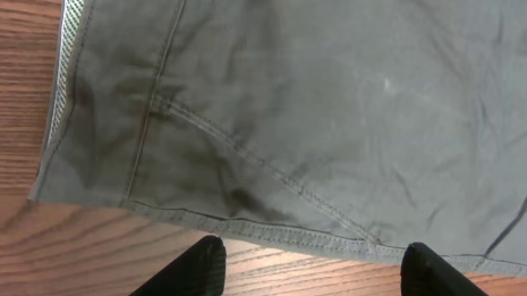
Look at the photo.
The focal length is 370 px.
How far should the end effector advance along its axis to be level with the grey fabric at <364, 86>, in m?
0.127 meters
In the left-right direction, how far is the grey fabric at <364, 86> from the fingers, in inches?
1.1 inches right
